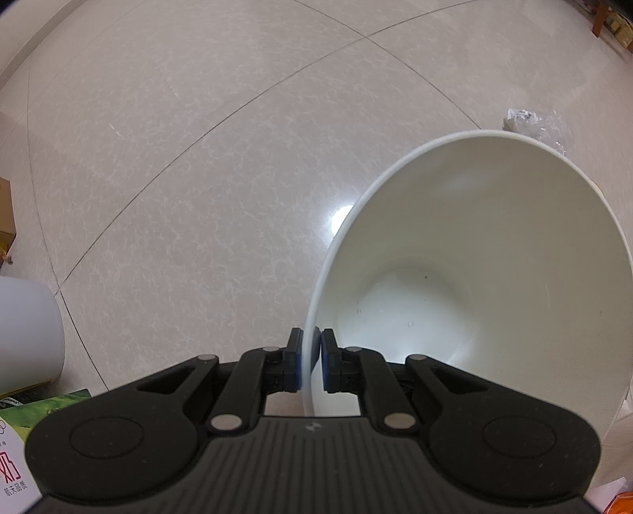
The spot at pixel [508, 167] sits 0.138 metres from the camera.
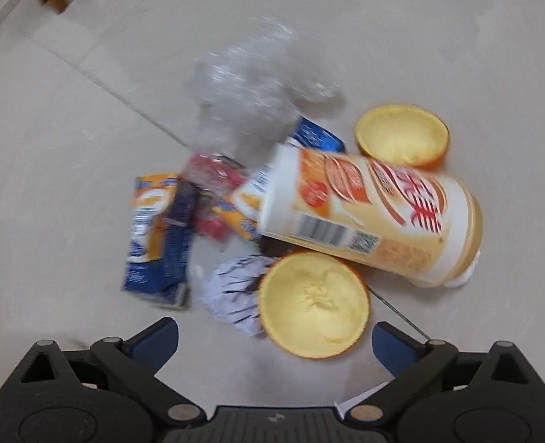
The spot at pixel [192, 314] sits 0.266 metres from the camera.
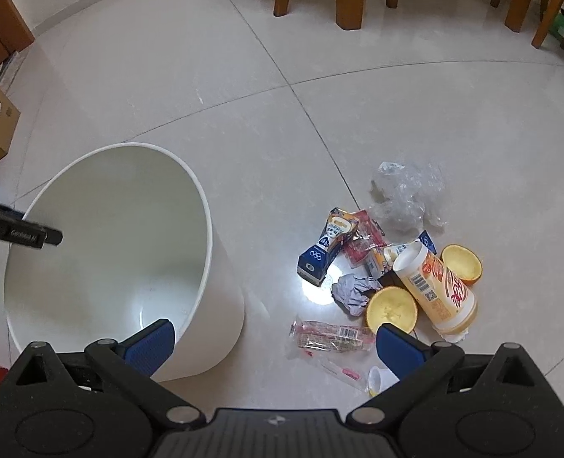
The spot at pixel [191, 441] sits 0.045 metres from the camera.
